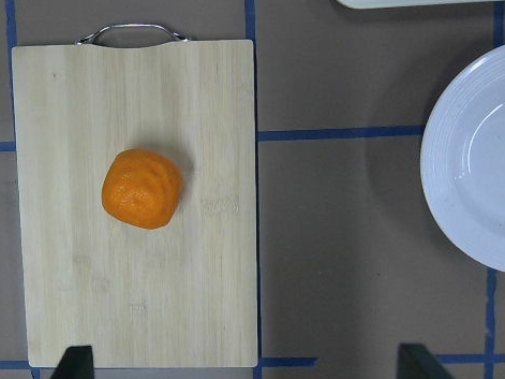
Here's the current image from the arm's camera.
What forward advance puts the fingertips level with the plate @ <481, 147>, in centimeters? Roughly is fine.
34 centimeters
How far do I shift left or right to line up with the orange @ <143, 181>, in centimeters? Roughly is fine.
left 7 centimeters
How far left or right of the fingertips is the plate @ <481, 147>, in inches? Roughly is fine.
right 10 inches
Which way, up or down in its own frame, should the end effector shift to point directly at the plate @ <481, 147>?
up
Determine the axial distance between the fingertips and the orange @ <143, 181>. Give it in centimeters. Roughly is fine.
28 centimeters
